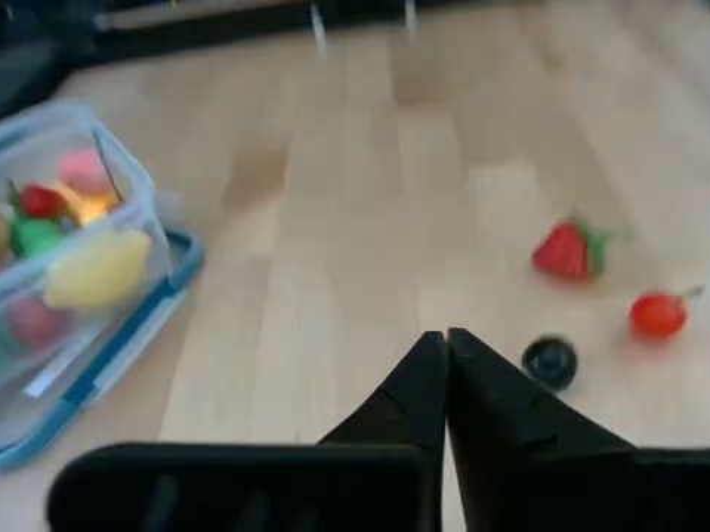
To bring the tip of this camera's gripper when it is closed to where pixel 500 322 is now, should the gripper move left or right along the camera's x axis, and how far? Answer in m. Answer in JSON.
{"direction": "right", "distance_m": 0.057}

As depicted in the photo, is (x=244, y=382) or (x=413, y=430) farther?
(x=244, y=382)

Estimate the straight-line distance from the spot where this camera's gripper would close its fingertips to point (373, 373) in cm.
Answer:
14.3

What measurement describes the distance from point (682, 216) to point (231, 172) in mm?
326

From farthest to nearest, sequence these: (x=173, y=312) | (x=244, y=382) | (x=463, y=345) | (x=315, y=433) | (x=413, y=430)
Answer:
(x=173, y=312), (x=244, y=382), (x=315, y=433), (x=463, y=345), (x=413, y=430)

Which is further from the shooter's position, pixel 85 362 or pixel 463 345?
pixel 85 362

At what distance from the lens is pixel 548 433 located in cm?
5.9

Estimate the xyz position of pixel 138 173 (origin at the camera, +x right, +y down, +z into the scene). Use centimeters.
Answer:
(-11.7, -5.0, 27.3)

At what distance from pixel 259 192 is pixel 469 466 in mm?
319

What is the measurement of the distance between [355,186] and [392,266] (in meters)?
0.086

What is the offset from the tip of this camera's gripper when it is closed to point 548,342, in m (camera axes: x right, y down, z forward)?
(0.069, 0.015, 0.107)

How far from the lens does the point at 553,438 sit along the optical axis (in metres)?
0.059

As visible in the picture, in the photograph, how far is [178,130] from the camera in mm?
461

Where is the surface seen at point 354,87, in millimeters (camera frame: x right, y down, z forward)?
(0, -167, 452)

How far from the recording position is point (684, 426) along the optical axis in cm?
19.3

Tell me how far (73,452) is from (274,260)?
5.78 inches

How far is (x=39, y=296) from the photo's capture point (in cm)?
26.1

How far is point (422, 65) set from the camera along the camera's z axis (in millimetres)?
456

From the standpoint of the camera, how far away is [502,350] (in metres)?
0.238

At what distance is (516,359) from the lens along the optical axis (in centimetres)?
23.3

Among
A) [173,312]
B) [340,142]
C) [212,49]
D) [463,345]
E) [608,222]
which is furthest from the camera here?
[212,49]

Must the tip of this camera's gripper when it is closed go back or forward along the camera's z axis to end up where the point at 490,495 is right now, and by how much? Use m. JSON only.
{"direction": "back", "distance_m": 0.039}

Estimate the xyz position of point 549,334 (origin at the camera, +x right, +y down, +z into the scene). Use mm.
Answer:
(100, 35, 238)

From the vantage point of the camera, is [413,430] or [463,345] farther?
[463,345]

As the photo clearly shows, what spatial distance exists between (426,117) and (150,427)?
0.984ft

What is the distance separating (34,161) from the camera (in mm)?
350

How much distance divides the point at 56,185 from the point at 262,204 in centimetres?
13.1
